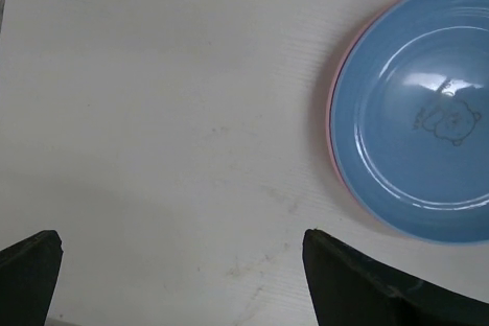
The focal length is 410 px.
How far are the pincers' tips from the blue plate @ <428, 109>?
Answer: 27.1 centimetres
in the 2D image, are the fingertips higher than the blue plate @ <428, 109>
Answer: no
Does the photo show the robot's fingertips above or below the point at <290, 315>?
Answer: above
